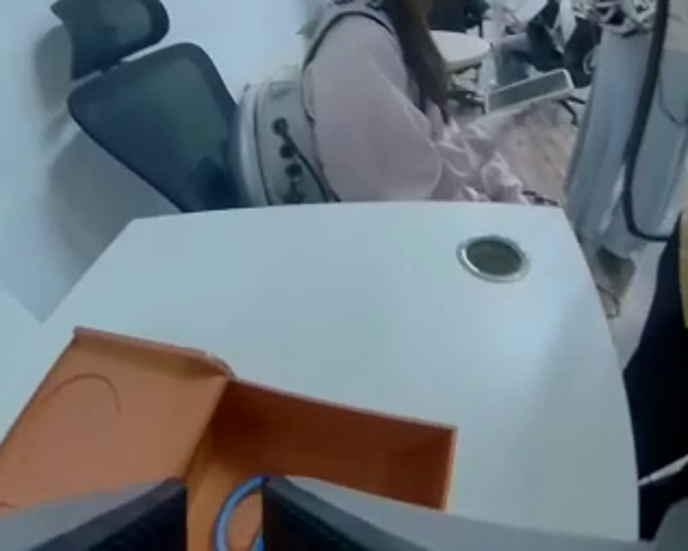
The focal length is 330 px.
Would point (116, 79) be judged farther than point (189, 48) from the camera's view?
No

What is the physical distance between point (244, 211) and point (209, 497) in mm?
364

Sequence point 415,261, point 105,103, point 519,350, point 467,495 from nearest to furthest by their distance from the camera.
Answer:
point 467,495
point 519,350
point 415,261
point 105,103

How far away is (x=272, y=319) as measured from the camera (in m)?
0.295

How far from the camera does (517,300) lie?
290 mm

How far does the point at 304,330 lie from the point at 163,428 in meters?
0.150

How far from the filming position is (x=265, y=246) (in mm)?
378

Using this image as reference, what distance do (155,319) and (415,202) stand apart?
1.078 ft

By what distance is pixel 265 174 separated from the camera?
0.626 m

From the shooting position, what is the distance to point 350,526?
0.223 ft

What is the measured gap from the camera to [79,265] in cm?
52.8

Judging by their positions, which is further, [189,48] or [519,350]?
[189,48]

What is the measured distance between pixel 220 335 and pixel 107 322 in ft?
0.528

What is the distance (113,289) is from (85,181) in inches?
14.90

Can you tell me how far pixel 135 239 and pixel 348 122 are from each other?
41.0 cm

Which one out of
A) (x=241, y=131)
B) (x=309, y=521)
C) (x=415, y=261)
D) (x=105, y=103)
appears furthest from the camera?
(x=241, y=131)

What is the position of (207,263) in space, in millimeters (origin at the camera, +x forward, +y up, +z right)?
(367, 18, -160)

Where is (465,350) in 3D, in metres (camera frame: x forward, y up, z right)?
(0.259, -0.055, 0.096)

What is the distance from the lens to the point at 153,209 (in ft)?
2.481

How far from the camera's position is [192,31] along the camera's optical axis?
870 mm

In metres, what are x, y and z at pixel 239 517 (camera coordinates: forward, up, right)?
(0.168, -0.155, -0.058)

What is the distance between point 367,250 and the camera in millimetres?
353

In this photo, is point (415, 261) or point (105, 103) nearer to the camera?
point (415, 261)
